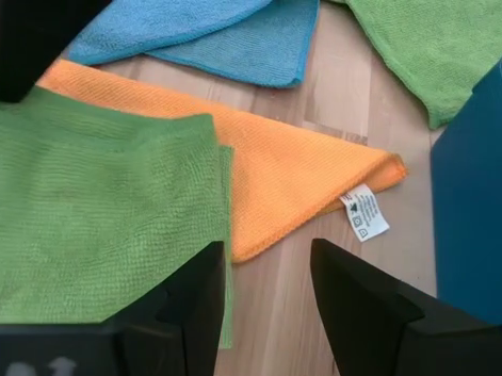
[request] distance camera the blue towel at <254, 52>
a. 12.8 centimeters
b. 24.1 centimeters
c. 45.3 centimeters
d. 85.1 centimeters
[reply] b. 24.1 centimeters
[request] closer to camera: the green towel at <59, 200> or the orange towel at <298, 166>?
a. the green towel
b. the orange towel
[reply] a. the green towel
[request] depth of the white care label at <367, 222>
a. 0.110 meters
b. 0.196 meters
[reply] b. 0.196 meters
